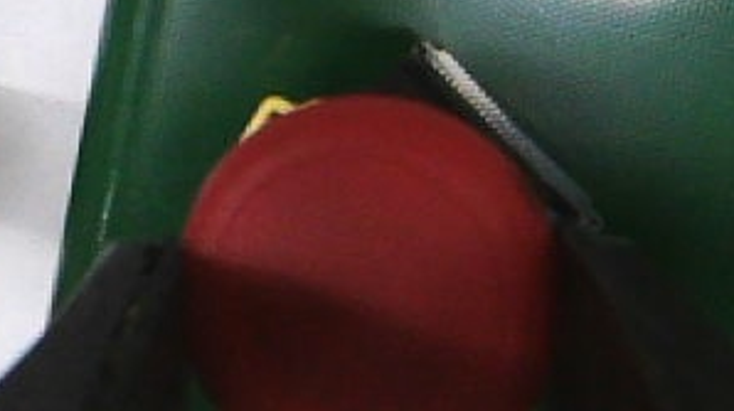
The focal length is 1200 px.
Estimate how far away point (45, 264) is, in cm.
26.5
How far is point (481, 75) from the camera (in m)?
0.19
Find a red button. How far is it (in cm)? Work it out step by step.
Pixel: (368, 244)
Edge pixels: (190, 294), (550, 294)
Size in the image = 550 - 190 = 360 px
Physical size ~ 3.7 cm
Distance = focal length * physical size / size in the image = 1200 * 3.7 / 360 = 12.3 cm
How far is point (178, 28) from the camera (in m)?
0.19
